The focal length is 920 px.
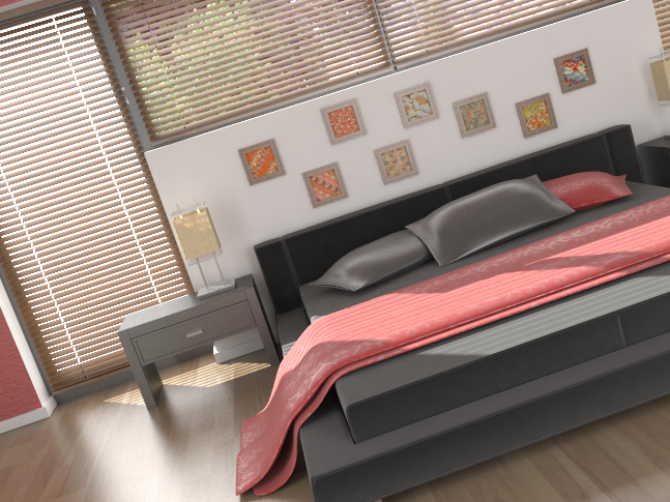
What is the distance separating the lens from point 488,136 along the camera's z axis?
5078mm

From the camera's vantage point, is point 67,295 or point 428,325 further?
point 67,295

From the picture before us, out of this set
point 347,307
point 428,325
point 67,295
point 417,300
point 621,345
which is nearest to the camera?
point 621,345

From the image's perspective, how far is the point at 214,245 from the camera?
4.70 m

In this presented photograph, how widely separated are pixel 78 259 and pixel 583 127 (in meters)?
2.94

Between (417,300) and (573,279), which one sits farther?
(417,300)

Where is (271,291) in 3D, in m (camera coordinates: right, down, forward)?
(-0.33, 0.22, 4.88)

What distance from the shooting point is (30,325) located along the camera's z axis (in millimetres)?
5232

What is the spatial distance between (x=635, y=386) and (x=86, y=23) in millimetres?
3604

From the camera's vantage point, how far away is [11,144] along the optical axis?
16.9 feet

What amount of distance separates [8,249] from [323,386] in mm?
2707

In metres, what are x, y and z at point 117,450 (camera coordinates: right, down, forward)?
(-0.97, 0.90, 4.15)

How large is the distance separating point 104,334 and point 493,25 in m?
2.83

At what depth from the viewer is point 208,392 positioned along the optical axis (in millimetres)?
4588

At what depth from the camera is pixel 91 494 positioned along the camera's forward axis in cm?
371

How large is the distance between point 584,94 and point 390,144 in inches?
44.5

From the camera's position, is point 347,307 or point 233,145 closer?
point 347,307

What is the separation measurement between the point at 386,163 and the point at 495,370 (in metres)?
2.36

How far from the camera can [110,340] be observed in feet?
17.6

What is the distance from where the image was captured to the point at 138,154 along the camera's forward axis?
204 inches

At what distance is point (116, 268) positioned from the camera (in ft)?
17.2

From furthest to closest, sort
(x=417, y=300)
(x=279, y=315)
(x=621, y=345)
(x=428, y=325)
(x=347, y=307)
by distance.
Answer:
(x=279, y=315) > (x=347, y=307) > (x=417, y=300) > (x=428, y=325) > (x=621, y=345)

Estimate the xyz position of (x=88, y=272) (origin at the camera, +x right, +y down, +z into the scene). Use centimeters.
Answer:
(-137, 12, 523)
